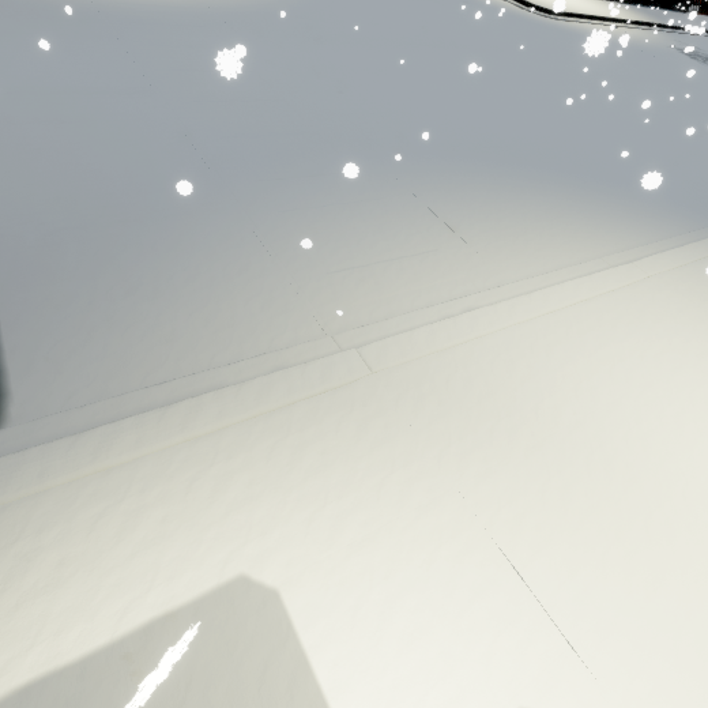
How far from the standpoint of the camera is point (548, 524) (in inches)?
142

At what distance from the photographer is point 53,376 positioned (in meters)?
3.63

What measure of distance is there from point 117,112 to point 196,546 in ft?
23.9

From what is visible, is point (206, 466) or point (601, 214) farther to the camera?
point (601, 214)

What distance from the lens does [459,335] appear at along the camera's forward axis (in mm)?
4825

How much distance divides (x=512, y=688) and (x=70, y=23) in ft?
43.0

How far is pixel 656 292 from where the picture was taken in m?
6.50

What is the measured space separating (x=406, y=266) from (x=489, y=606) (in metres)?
4.15

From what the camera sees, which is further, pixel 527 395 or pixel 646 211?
pixel 646 211

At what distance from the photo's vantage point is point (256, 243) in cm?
556

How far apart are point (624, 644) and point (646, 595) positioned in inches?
18.6

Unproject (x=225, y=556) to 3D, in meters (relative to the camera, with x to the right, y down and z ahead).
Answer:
(-0.87, 1.35, 2.82)

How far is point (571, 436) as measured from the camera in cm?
430

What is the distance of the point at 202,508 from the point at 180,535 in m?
0.23

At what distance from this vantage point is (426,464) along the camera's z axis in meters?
3.68

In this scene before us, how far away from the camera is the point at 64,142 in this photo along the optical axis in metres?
6.06

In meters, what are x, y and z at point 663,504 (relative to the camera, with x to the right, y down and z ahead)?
(2.71, 1.33, 4.03)

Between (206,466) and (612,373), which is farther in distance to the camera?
(612,373)

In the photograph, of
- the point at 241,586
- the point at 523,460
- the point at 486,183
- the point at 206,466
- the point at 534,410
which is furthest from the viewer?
the point at 486,183

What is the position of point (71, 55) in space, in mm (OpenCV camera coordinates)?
(-5370, -5652, 8023)

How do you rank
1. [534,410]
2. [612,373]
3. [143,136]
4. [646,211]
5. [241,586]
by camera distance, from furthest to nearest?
[646,211] > [143,136] > [612,373] > [534,410] > [241,586]

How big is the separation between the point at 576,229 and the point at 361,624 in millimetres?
7411

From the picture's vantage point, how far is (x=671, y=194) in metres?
10.0
